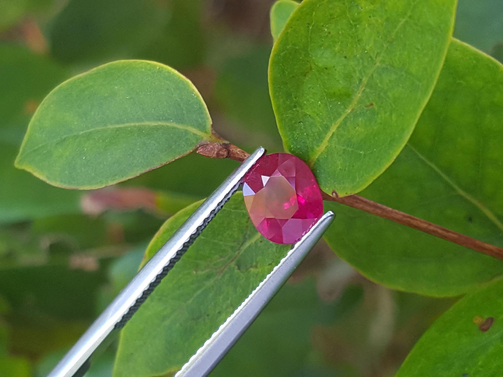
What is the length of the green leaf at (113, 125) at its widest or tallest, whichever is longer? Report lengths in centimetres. 1.6
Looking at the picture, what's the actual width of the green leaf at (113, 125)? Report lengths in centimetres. 1.0
